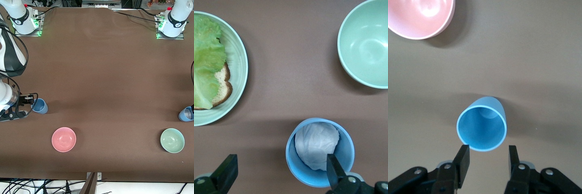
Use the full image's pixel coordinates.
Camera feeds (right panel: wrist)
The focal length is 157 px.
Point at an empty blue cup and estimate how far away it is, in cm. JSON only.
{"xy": [482, 127], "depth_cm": 31.8}
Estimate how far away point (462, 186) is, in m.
0.405
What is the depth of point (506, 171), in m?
0.386
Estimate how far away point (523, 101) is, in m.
0.337
